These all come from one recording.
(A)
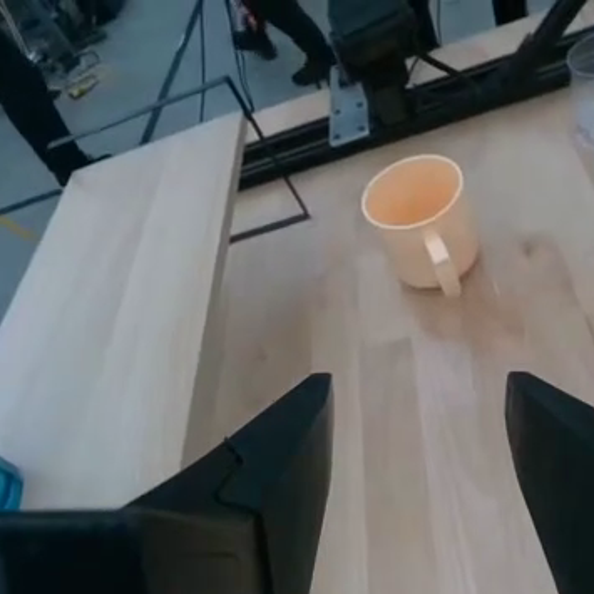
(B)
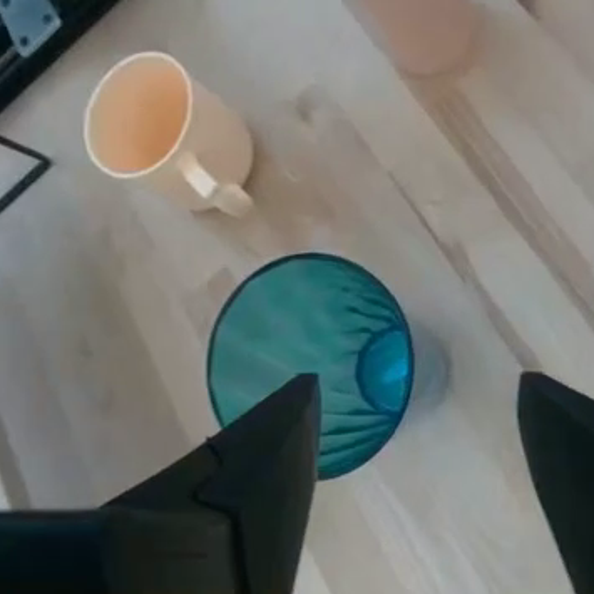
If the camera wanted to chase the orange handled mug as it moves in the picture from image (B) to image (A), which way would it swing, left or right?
right
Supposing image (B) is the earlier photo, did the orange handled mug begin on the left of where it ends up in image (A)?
yes
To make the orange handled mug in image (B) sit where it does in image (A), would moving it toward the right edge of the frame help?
yes
